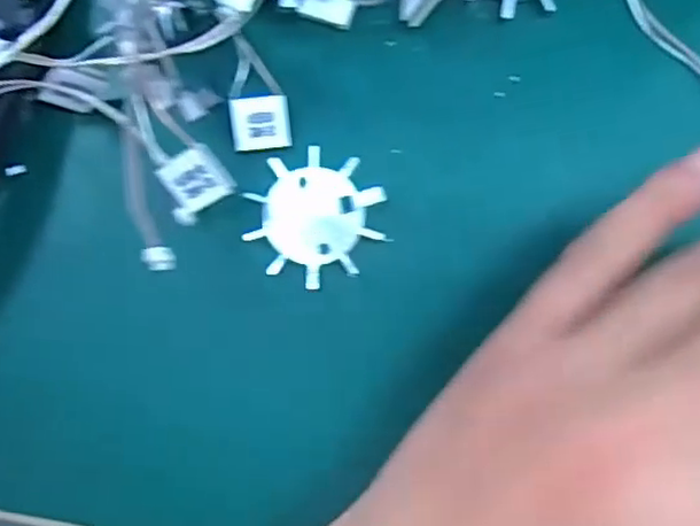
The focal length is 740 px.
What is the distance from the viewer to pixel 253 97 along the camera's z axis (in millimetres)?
223

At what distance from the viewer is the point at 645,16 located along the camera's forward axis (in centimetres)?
22.3

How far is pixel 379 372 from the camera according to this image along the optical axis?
0.724 ft

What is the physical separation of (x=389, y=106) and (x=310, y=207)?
0.132ft

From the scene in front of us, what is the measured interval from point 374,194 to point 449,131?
31 mm

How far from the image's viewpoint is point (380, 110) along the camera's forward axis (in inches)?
8.94

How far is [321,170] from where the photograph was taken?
22.2 cm

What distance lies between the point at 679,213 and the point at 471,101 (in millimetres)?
76

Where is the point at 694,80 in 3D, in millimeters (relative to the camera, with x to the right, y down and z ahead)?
(102, -54, 219)

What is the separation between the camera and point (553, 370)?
0.160m

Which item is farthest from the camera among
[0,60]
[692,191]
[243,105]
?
[243,105]

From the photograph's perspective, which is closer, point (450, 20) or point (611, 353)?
point (611, 353)

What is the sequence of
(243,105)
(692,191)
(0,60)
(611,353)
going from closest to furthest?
(611,353) → (692,191) → (0,60) → (243,105)

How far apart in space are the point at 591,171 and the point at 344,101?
0.255 ft

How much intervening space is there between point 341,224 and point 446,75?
57mm

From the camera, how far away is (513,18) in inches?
8.86

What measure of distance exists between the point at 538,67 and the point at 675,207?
72 millimetres

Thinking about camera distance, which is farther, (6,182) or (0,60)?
(6,182)

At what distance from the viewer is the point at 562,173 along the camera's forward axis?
224 millimetres

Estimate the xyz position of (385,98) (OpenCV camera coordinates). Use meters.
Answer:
(0.011, -0.051, 0.228)

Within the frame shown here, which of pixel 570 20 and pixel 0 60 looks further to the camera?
pixel 570 20

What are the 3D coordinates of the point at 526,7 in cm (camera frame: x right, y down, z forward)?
(5.3, -7.8, 22.5)

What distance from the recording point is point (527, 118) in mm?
226
